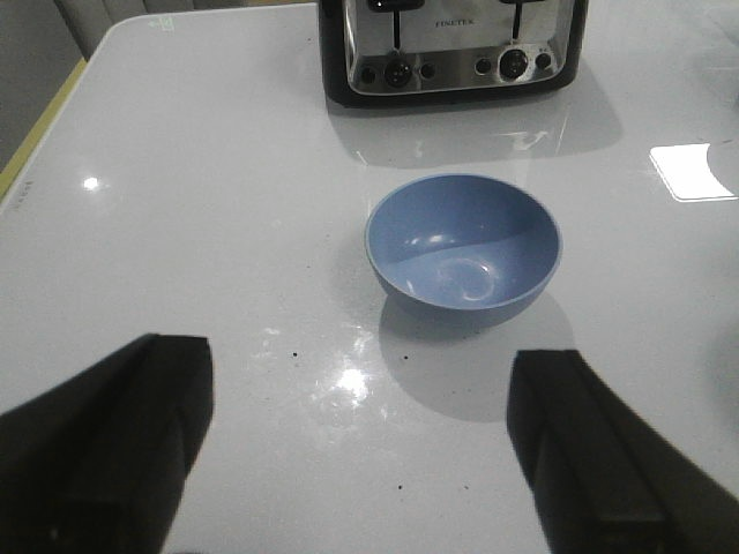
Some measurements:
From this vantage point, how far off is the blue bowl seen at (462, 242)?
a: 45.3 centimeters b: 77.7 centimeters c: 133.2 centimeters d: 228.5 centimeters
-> a
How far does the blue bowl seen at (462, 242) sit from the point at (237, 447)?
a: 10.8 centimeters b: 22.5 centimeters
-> b
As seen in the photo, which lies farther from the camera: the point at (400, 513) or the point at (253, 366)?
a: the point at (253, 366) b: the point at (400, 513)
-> a
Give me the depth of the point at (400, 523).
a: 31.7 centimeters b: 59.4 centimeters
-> a
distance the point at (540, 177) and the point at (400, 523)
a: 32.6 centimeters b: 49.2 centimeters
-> a
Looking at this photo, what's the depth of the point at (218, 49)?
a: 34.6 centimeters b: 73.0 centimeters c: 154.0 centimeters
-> b
